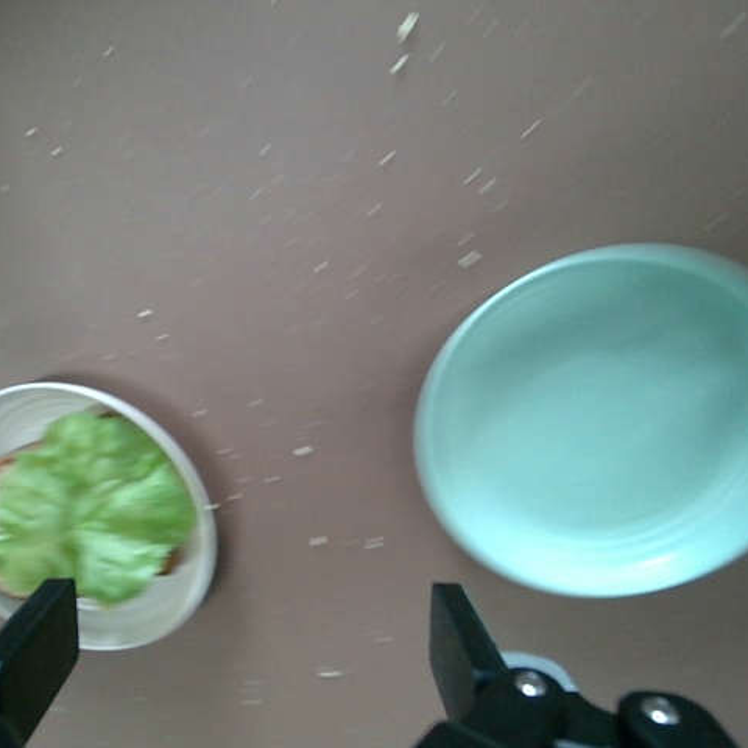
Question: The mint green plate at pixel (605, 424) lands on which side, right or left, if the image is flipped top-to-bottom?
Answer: right

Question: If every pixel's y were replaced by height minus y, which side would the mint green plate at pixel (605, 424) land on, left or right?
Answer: right

